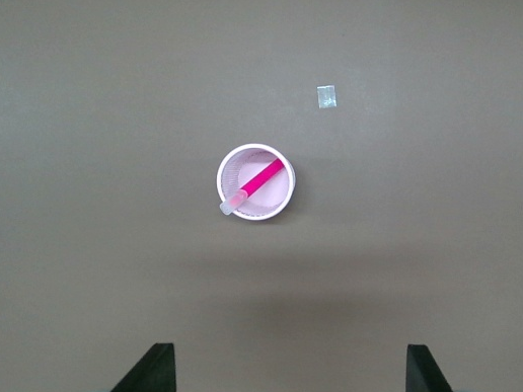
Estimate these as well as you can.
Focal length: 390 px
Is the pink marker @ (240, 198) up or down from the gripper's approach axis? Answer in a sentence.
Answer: To aim directly at the pink marker @ (240, 198), the end effector must shift, in its own frame, up.
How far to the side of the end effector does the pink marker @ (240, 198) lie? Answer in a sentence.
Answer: Taken left-right from the claw, the pink marker @ (240, 198) is located 80mm left.
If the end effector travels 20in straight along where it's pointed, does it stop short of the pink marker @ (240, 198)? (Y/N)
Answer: N
